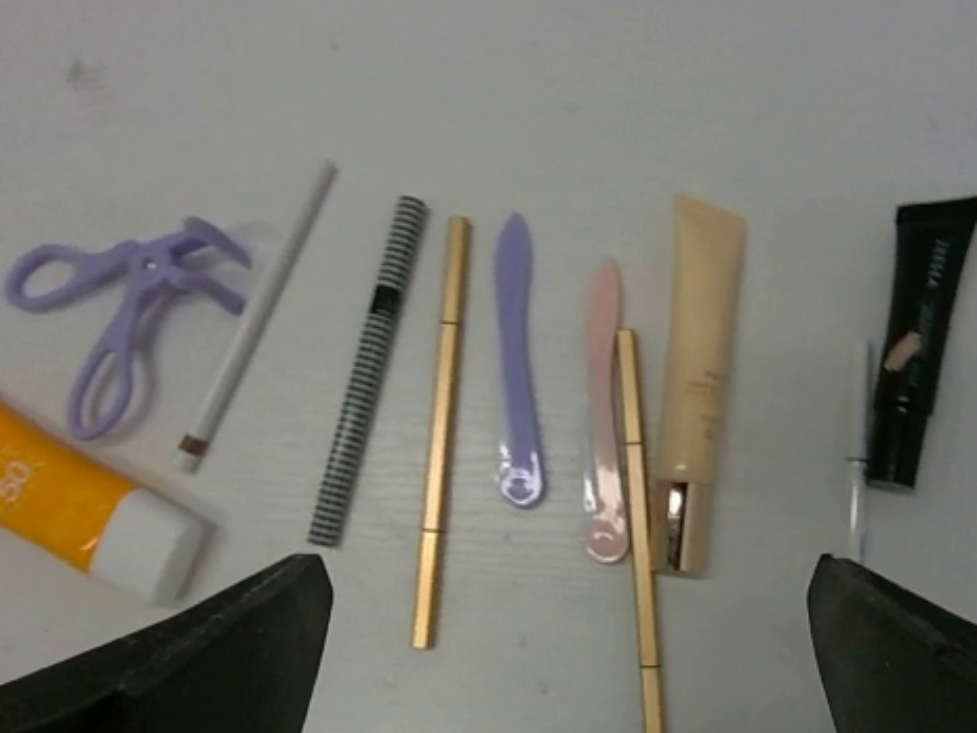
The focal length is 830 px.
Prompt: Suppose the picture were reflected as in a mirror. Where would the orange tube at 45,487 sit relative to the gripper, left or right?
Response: Right

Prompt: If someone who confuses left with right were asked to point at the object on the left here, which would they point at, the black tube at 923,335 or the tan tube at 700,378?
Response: The black tube

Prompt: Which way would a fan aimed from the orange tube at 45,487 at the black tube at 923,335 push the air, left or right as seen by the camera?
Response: Right

